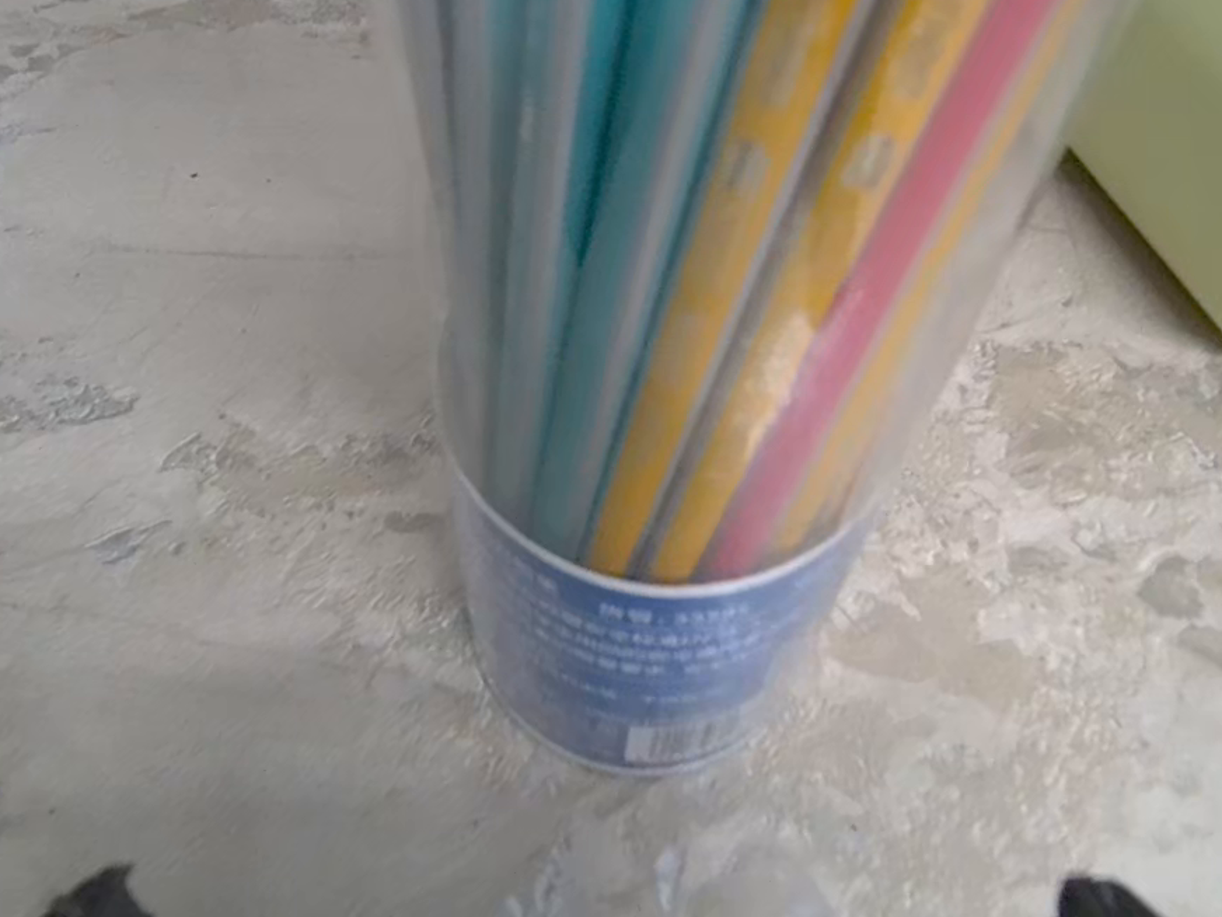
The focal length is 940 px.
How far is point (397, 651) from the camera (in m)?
0.178
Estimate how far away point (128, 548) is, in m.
0.189
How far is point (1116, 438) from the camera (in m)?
0.214
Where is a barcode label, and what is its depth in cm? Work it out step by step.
Location: (657, 746)
Edges: (624, 749), (741, 733)
Span in the image = sqrt((741 - 624)^2 + (749 - 733)^2) = 118 px
Physical span: about 2.0 cm
Distance from the camera = focal length * physical span / span in the image = 940 * 2.0 / 118 = 15.9 cm
